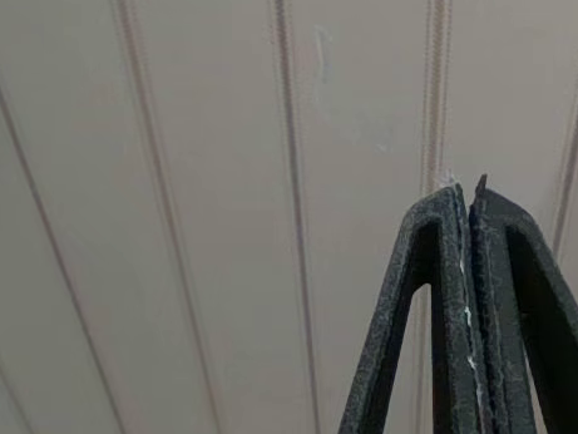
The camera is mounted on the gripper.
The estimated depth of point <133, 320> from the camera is 82.2 centimeters.
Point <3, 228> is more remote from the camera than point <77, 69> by 11.5 centimeters.
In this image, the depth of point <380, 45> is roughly 59.8 centimeters.
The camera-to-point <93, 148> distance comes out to 69.4 centimeters.
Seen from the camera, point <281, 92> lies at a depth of 63.5 centimeters.
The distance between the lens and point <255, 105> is 64.6 centimeters.
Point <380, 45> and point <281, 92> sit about 8.6 centimeters from each other.
